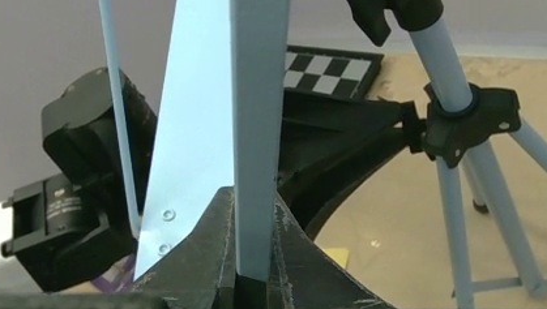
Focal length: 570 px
What distance is the surface at x=193, y=58 from the camera at (centimetres)? Roughly is fine.

The camera is 21 centimetres from the surface at x=193, y=58.

From where the camera sits, does the surface at x=0, y=290 lie nearer than the surface at x=169, y=1? Write 1 for yes and 0 for no.

1

The surface at x=351, y=50 closer than 170 centimetres to the lens? Write 1 for yes and 0 for no.

1

